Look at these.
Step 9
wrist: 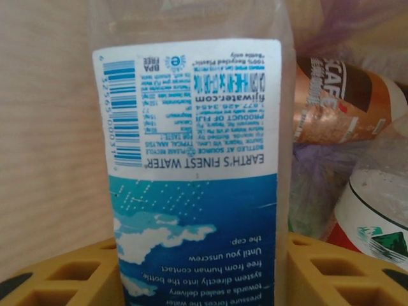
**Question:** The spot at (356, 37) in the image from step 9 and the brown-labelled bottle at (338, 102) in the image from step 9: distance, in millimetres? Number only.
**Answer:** 50

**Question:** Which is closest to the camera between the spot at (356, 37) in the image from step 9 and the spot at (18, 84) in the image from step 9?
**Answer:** spot at (18, 84) in the image from step 9

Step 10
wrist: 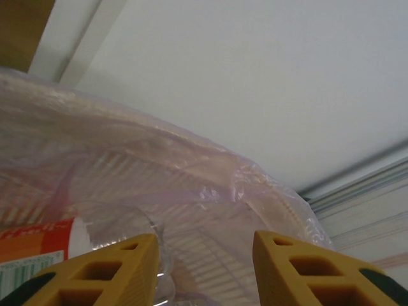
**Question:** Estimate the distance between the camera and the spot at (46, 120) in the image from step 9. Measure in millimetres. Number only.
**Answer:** 92

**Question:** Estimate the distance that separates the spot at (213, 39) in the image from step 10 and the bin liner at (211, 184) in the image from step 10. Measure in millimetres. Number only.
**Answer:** 286

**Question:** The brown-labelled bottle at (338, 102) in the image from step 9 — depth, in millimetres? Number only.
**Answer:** 149

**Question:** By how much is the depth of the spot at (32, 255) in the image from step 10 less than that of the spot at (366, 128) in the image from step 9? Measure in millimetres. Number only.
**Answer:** 44

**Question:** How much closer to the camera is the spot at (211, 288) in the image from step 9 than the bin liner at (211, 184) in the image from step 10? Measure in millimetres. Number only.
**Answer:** 90

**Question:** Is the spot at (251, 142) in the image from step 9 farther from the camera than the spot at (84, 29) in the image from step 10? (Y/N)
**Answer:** N

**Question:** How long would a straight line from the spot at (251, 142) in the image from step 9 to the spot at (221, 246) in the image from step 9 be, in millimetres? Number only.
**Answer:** 25

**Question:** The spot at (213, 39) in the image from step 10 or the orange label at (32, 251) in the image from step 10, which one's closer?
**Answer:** orange label at (32, 251) in the image from step 10

